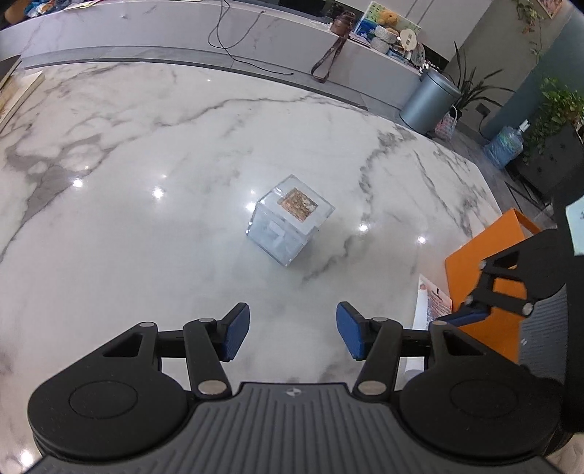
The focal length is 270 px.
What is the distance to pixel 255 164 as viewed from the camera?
0.28 metres

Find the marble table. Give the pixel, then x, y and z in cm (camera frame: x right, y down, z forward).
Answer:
(146, 153), at (-14.9, -9.1, 23.8)

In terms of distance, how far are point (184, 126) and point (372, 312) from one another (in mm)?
281

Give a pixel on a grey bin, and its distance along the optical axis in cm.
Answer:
(429, 102), 133.5 cm

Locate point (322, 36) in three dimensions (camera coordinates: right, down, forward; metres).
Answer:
(0.168, -1.151, 1.184)

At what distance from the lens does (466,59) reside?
137.4cm

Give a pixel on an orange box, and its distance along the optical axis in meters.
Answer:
(472, 263), 0.256 meters

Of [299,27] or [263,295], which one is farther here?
[299,27]

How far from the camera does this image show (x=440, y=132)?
1573mm

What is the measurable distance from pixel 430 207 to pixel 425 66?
1.69 meters

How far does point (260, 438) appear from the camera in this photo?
0.04 meters

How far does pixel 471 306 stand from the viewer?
17.1 cm

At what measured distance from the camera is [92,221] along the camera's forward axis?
0.606 ft

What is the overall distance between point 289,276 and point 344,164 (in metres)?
0.18

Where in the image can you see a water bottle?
[506, 146]

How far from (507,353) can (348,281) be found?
0.574 feet

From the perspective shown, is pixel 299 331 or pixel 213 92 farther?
pixel 213 92

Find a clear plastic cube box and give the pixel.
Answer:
(290,222)

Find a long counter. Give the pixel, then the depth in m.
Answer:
(183,40), 1.120 m

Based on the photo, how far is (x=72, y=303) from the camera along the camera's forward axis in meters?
0.15

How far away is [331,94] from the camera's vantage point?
134.5 centimetres

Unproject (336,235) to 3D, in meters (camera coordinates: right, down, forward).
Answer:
(0.043, -0.007, 0.265)

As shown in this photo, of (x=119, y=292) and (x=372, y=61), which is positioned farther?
(x=372, y=61)
